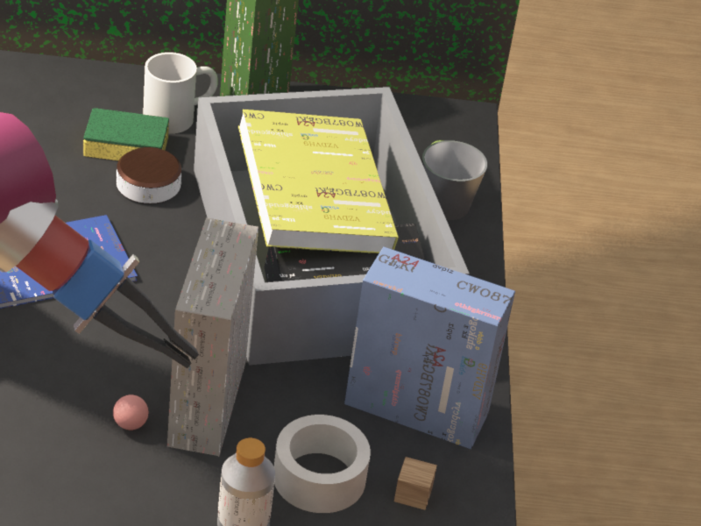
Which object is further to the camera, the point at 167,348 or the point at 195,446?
the point at 195,446

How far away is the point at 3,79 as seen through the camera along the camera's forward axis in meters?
2.57

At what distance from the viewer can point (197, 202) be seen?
95.06 inches

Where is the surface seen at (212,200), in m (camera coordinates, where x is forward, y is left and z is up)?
(2.346, 0.177, 0.081)

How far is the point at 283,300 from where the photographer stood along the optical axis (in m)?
2.13

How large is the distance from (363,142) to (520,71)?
1.88 m

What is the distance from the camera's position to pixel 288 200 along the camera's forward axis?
2231mm

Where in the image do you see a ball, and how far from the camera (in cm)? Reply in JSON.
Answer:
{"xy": [130, 412], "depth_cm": 206.6}

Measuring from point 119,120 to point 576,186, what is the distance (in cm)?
161.2

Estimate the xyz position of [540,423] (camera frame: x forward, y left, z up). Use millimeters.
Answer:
(3329, -346, -293)

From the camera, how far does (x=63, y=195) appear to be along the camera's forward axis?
2.40 meters

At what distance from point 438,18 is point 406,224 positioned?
0.47m

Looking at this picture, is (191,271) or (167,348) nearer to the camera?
(167,348)

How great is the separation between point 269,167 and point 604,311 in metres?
1.46

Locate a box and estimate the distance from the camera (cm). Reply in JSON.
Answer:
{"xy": [428, 346], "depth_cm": 205.4}

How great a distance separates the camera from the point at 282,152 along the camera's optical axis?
2301 mm

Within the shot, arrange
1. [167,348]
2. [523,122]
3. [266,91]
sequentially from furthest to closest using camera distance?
[523,122]
[266,91]
[167,348]

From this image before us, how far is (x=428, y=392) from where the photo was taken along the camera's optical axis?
209.6cm

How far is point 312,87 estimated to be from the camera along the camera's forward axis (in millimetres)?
2639
